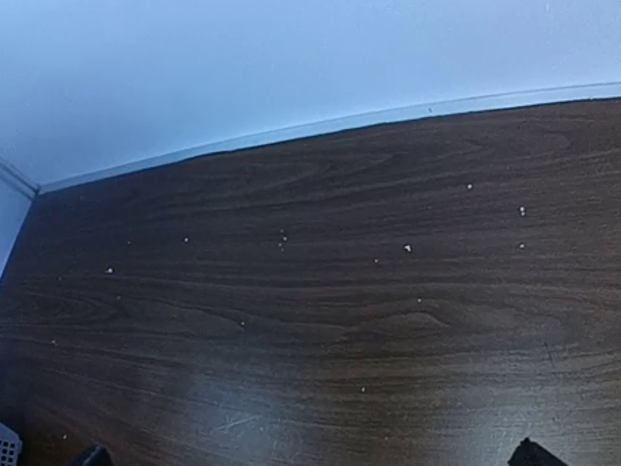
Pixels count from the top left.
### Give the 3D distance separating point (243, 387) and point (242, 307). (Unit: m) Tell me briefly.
The direct distance between point (243, 387) and point (242, 307) works out to 0.086 m.

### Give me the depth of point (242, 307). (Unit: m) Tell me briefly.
Point (242, 307) lies at roughly 0.469 m from the camera.

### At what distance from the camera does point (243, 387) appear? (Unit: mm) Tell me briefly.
Relative to the camera, point (243, 387) sits at a depth of 421 mm.

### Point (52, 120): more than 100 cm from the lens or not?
no

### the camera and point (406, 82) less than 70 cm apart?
yes

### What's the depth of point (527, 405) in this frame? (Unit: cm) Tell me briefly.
In this image, the depth of point (527, 405) is roughly 30.8 cm.

